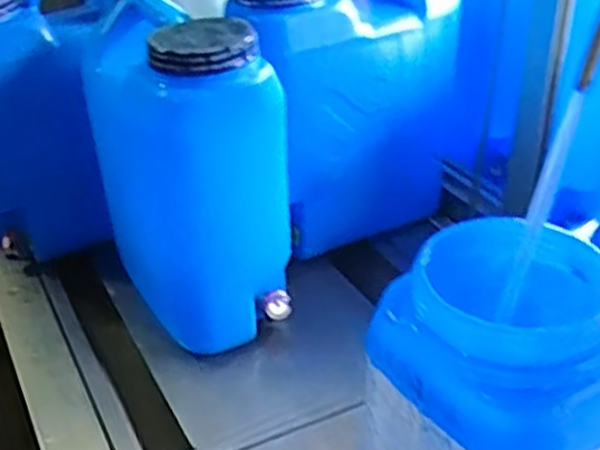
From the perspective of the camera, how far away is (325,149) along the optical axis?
105.3 centimetres

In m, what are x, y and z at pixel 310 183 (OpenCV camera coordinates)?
(0.012, -0.055, 1.063)

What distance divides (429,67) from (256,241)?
0.334 meters

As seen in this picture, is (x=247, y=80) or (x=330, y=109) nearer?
(x=247, y=80)

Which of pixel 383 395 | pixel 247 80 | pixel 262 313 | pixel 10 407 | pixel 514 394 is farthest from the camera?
pixel 10 407

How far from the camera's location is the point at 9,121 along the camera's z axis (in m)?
1.174

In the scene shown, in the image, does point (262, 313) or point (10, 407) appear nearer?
point (262, 313)

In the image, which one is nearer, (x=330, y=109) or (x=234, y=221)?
(x=234, y=221)

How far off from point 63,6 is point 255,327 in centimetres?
52.5

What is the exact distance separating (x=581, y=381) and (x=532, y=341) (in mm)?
42

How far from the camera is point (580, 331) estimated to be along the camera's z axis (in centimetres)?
44.4

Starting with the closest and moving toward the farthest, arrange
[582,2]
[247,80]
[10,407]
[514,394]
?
[514,394], [247,80], [582,2], [10,407]

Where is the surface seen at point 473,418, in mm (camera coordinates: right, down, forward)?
(100, 113, 466)

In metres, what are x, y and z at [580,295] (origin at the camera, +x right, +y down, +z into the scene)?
(0.178, 0.046, 0.523)

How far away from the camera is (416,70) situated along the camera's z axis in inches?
41.83

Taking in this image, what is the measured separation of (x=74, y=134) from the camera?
4.067 feet

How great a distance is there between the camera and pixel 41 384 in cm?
97.8

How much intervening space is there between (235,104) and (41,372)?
17.92 inches

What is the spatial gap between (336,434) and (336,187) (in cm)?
34.5

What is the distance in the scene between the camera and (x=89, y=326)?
1.134 m

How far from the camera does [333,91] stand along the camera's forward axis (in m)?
1.036

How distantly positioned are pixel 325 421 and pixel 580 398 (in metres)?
0.502

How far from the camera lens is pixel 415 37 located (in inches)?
41.37
